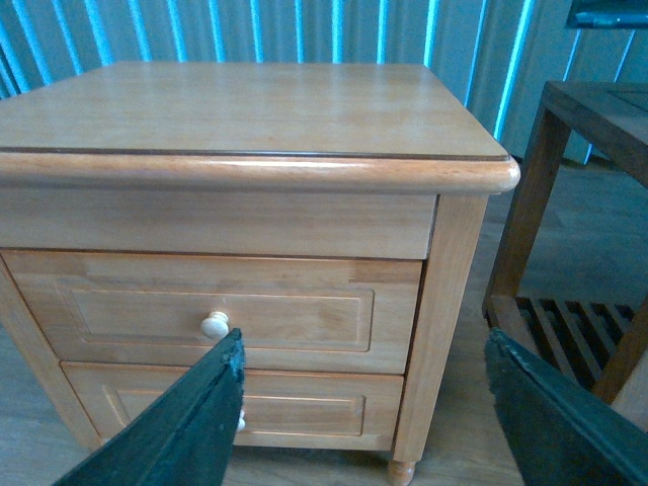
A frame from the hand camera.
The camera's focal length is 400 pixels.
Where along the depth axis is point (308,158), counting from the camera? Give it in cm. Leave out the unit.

29.0

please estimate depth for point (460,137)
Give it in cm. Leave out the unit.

32.4

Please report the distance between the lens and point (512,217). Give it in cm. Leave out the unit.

72.7

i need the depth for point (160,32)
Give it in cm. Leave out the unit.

141.8

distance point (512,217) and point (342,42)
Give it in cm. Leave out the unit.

95.8

